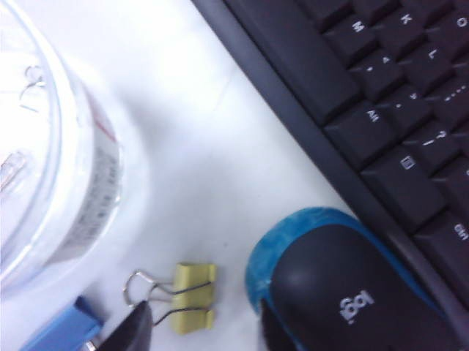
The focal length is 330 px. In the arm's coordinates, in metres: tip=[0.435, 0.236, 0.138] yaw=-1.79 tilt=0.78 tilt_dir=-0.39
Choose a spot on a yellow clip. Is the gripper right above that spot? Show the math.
Yellow clip: at (189, 276)
Spot straight below the gripper: (201, 286)
Error right in the picture: about -0.005 m
Error up in the picture: about 0.005 m
Picture right, in the arm's axes = (cos(yaw), sin(yaw)) = (cos(-1.79), sin(-1.79)) = (-0.217, -0.976)
Picture up, in the arm's axes = (-sin(yaw), cos(yaw)) = (0.976, -0.217)
Move = error right * picture right + error up * picture up = -0.005 * (-0.217, -0.976) + 0.005 * (0.976, -0.217) = (0.006, 0.004) m
Target = tip + move = (0.435, 0.236) + (0.006, 0.004) = (0.441, 0.240) m
Distance to move = sqrt(0.006^2 + 0.004^2) = 0.007 m
Lined up (within 0.02 m)? 0.007 < 0.02, so yes
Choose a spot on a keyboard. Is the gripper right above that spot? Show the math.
Keyboard: at (363, 78)
Spot straight below the gripper: (201, 286)
Error right in the picture: about 0.063 m
Error up in the picture: about 0.087 m
Picture right, in the arm's axes = (cos(yaw), sin(yaw)) = (cos(-1.79), sin(-1.79)) = (-0.217, -0.976)
Picture up, in the arm's axes = (-sin(yaw), cos(yaw)) = (0.976, -0.217)
Move = error right * picture right + error up * picture up = 0.063 * (-0.217, -0.976) + 0.087 * (0.976, -0.217) = (0.071, -0.080) m
Target = tip + move = (0.435, 0.236) + (0.071, -0.080) = (0.506, 0.156) m
Distance to move = sqrt(0.071^2 + (-0.080)^2) = 0.107 m
Lined up (within 0.02 m)? 0.107 >= 0.02, so no
